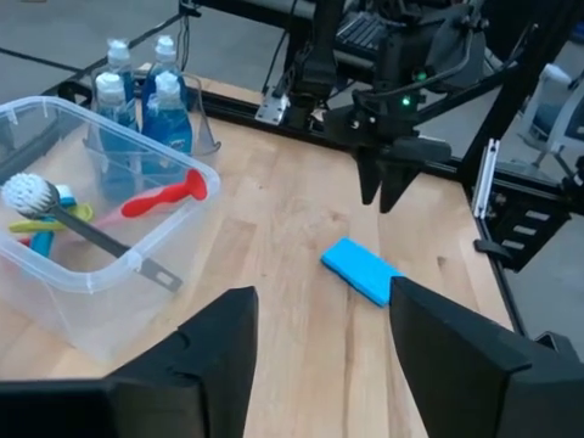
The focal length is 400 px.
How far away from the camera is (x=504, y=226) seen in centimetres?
85.1

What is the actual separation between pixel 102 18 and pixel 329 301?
13.233 feet

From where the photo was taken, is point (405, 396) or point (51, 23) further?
point (51, 23)

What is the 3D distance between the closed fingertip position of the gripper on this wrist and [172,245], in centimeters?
28.2

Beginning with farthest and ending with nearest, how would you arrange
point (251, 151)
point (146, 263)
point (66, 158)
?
point (251, 151)
point (66, 158)
point (146, 263)

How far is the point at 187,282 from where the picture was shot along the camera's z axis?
47.0 cm

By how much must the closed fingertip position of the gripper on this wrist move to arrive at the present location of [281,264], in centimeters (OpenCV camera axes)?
(-2.2, 4.1, 42.0)

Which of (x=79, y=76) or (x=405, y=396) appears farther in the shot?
(x=79, y=76)

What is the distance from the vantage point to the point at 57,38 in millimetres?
3044

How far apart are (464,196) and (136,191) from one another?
0.61 m

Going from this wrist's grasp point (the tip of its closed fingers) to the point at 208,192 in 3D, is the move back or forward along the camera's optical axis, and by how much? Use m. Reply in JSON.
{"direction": "forward", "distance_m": 0.261}

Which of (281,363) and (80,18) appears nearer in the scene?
(281,363)

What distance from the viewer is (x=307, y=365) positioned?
42.2 centimetres

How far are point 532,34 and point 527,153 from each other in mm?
2411

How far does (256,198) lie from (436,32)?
1.144 ft

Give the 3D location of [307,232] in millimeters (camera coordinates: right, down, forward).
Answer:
(22, 21, 590)

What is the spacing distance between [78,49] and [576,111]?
340.1cm

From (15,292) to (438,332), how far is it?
411 mm

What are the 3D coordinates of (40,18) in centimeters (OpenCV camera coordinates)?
(-212.6, -169.4, 326.2)

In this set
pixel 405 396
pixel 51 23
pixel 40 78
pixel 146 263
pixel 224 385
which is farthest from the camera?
pixel 51 23

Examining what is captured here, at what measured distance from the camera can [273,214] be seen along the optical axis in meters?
0.61

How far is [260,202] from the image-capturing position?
624mm

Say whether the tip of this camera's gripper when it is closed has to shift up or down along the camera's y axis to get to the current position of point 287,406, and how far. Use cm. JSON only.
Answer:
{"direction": "down", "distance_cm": 16.4}

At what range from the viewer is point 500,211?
0.84 m

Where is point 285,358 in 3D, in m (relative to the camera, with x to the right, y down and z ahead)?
(-0.007, 0.150, 0.423)

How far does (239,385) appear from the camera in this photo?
81mm

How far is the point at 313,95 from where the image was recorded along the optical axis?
0.77m
